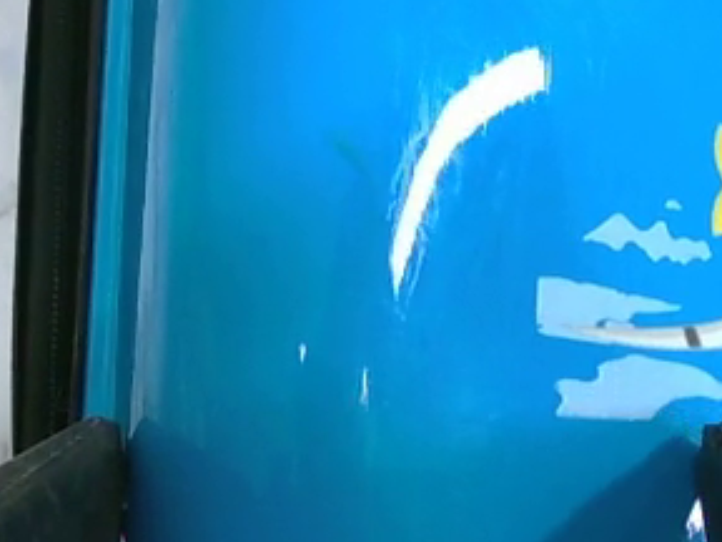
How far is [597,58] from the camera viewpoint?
147mm

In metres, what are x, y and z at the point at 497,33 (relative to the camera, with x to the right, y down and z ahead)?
(0.020, -0.034, 0.141)

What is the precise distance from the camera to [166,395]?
0.133 meters

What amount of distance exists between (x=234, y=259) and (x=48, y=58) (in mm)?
109

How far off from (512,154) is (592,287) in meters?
0.023

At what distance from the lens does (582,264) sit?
141 millimetres

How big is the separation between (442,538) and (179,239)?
0.172 ft

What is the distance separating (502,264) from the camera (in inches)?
5.34

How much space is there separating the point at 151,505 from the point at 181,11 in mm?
68

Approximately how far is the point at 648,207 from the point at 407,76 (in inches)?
1.68

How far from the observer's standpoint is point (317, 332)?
0.126 m

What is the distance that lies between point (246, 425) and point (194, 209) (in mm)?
29

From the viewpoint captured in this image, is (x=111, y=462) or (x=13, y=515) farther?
(x=111, y=462)

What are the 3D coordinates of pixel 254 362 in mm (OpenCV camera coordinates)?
(-13, 12, 127)

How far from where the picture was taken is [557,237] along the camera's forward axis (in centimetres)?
14.0

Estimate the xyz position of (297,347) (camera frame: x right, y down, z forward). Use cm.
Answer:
(-0.8, 1.0, 12.6)

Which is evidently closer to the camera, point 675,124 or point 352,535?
point 352,535

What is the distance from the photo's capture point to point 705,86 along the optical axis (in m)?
0.155

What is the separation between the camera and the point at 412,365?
0.128 m

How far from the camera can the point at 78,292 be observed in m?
0.203
